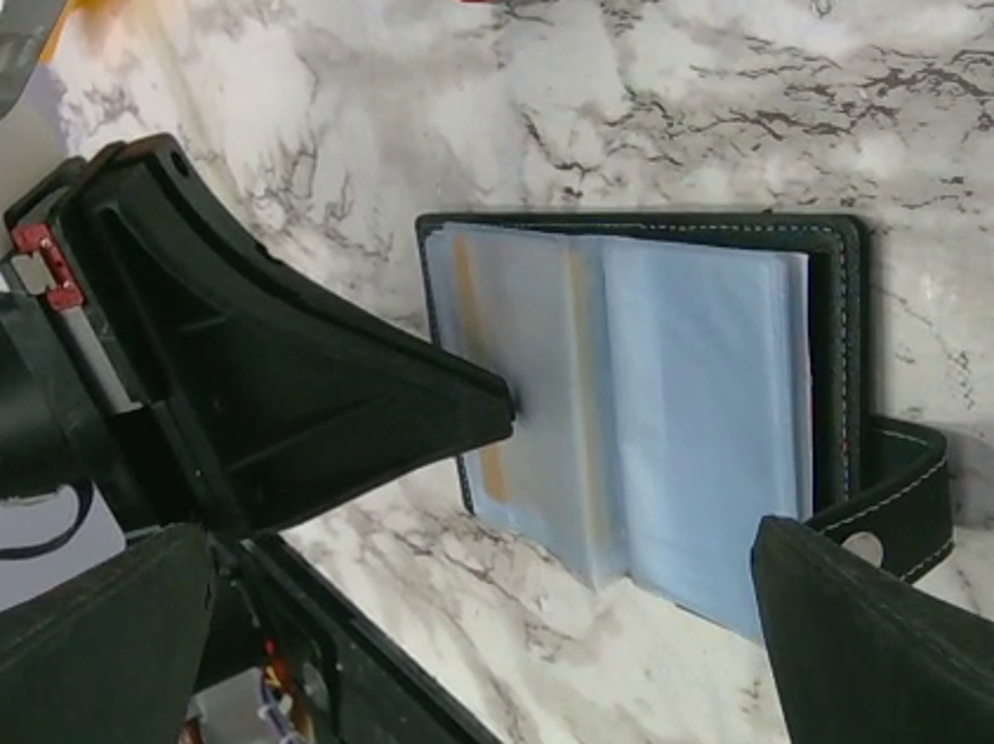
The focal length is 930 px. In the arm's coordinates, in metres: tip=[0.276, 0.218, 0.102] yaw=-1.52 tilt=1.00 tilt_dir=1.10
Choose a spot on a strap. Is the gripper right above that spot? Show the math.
Strap: pixel (896, 523)
Where the gripper would land: (780, 417)
Offset right in the picture ≈ 0.035 m
Offset up in the picture ≈ -0.005 m
Picture right, in the arm's axes = (cos(yaw), sin(yaw)) = (cos(-1.52), sin(-1.52)) = (0.051, -0.999)
Picture up, in the arm's axes = (-sin(yaw), cos(yaw)) = (0.999, 0.051)
Move = offset right × picture right + offset up × picture up = 0.035 × (0.051, -0.999) + (-0.005) × (0.999, 0.051) = (-0.003, -0.035) m
Target = tip + move = (0.276, 0.218) + (-0.003, -0.035) = (0.273, 0.183) m
Distance to move = √((-0.003)² + (-0.035)²) = 0.035 m
Lined up (within 0.02 m)? 0.035 ≥ 0.02, so no
